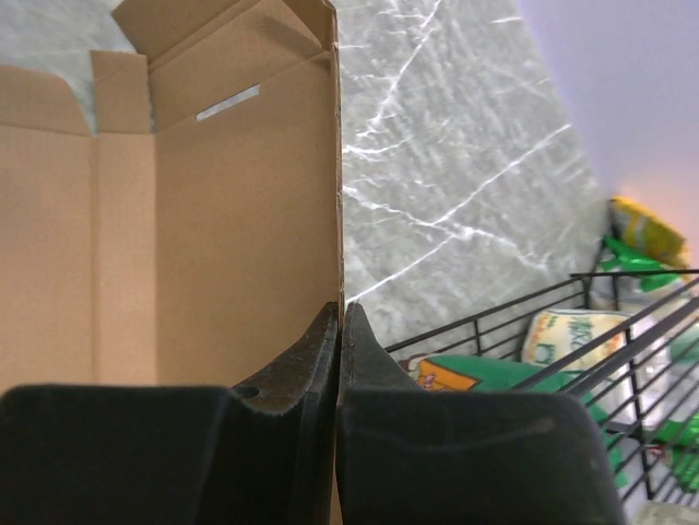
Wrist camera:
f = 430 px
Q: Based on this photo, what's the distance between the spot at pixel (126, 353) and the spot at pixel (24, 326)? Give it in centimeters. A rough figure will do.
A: They're about 5 centimeters apart.
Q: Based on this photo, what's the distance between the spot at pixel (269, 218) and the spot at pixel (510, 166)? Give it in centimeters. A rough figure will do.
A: They're about 37 centimeters apart.
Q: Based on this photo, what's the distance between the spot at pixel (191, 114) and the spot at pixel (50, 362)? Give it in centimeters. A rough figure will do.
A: They're about 14 centimeters apart.
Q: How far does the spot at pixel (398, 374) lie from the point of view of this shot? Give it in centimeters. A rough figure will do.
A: It's roughly 9 centimeters from the lens.
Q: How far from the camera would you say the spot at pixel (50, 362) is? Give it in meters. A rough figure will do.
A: Estimated at 0.21 meters.
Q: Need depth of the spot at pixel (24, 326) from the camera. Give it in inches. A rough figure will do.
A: Estimated at 8 inches.
